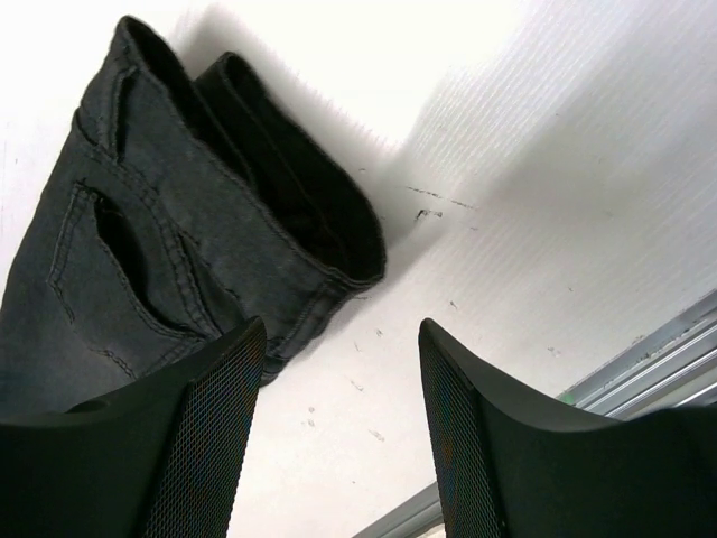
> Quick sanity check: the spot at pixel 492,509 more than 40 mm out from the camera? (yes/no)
yes
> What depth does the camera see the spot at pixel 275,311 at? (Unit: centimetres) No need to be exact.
20
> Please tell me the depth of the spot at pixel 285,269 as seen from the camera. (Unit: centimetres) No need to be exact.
18
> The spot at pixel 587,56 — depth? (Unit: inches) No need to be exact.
7
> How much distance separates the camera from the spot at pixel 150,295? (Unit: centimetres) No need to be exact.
25
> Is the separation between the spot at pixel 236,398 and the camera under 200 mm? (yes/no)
yes
